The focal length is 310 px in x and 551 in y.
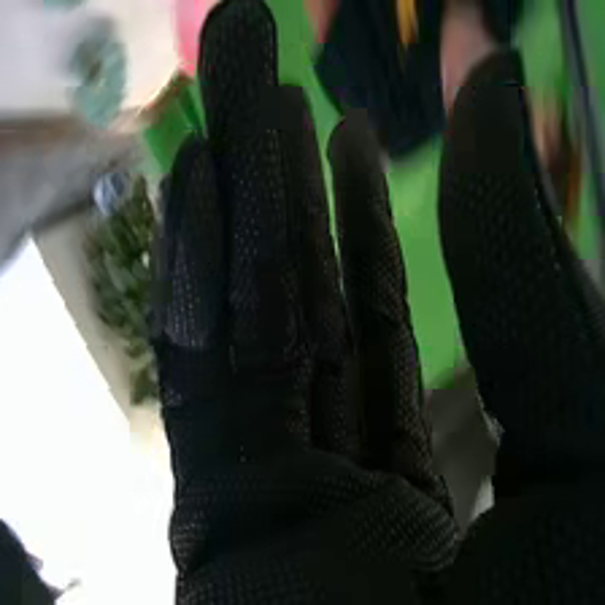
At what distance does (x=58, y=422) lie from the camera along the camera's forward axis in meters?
2.36

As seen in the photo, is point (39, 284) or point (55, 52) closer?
point (55, 52)

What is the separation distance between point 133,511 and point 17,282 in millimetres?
1298

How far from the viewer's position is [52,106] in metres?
0.23

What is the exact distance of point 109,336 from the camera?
2.46m

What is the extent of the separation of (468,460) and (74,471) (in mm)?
2972

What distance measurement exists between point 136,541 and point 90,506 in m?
0.39

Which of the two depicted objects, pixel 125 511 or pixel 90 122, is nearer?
pixel 90 122

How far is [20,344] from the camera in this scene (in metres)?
2.27

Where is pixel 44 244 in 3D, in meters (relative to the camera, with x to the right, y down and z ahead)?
(-1.932, -0.235, 2.241)

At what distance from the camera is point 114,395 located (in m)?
2.41

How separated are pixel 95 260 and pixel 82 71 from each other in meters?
2.73

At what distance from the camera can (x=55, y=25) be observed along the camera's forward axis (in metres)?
0.19

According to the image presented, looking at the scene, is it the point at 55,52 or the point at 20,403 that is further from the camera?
the point at 20,403

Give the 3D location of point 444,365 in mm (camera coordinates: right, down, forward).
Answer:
(599, 158, 1311)

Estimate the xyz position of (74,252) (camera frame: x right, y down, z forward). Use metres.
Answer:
(-1.816, -0.213, 2.378)

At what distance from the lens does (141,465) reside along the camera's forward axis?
8.160 ft

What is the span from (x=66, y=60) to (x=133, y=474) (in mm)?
2752

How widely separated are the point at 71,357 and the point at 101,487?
636mm

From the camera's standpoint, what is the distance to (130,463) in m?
2.49

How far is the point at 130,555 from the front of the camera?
8.344 ft
